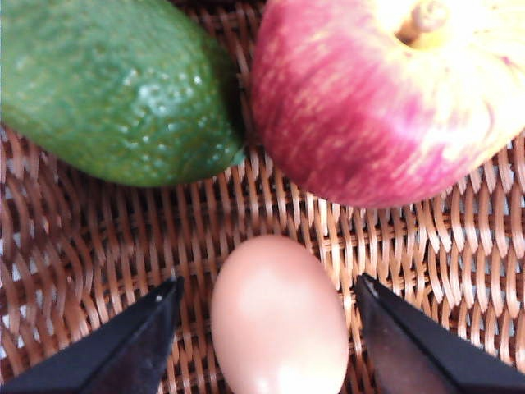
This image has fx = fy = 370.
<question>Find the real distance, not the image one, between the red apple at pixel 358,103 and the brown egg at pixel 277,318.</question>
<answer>2.6 inches</answer>
